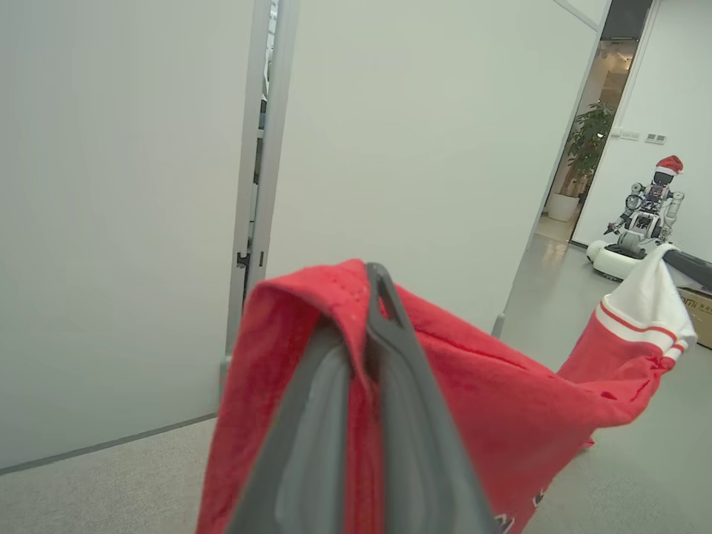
From the camera, how far is the point at (615, 154)?
a: 3.607 meters
b: 1.794 meters
-> a
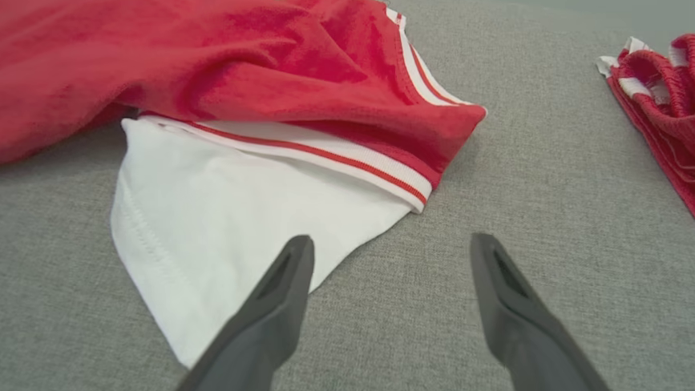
From the camera, how far is the point at (291, 202)?
a: 0.063 meters
b: 0.111 meters
c: 0.195 meters
-> c
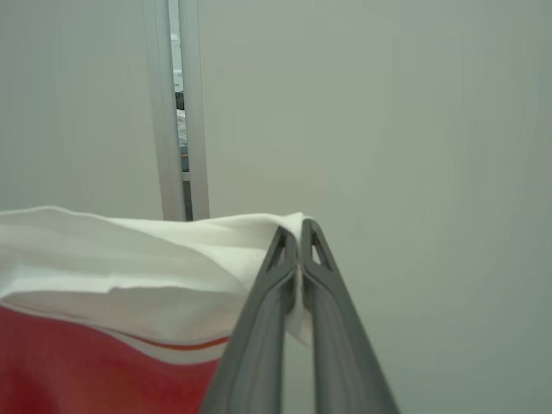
From the camera, how far is the point at (270, 192)?
a: 0.379 meters
b: 0.555 meters
c: 0.177 meters
d: 0.259 meters
-> b
